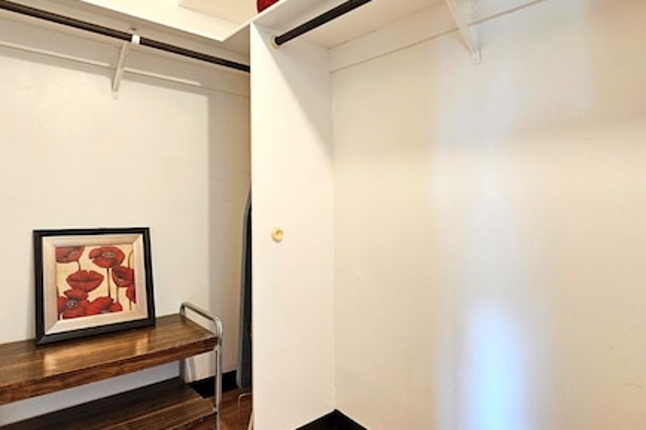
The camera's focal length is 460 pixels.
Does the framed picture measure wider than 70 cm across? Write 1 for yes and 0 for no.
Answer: 0
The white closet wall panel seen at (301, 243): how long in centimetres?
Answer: ~158 cm
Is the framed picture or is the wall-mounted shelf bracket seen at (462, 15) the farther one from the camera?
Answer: the framed picture
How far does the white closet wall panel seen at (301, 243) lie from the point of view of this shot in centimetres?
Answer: ~192 cm
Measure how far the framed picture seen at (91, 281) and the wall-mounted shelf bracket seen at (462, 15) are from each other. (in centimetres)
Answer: ~176 cm
